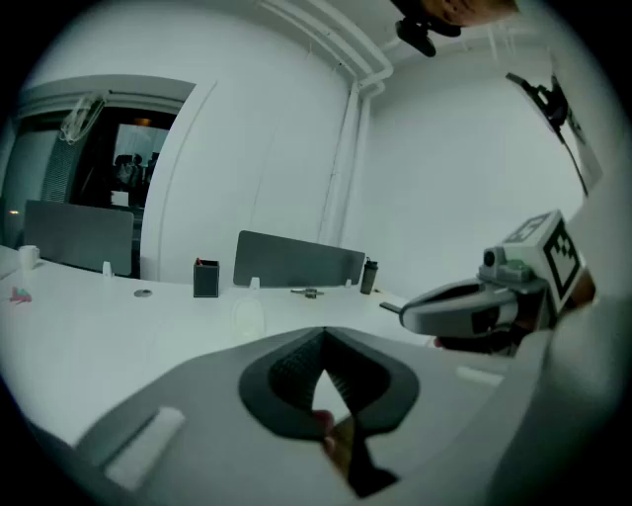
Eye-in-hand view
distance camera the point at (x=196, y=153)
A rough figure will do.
0.52 meters.

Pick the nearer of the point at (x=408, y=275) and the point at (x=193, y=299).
The point at (x=193, y=299).

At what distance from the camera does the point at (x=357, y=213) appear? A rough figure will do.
1.21 meters.

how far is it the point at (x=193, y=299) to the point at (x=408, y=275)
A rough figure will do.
1.16 meters.

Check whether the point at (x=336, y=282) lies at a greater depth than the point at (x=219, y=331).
Yes.

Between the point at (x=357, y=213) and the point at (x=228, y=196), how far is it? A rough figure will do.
0.96 meters.

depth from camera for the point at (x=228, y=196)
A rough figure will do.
0.67 meters.

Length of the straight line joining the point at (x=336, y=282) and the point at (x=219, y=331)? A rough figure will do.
0.67 meters.

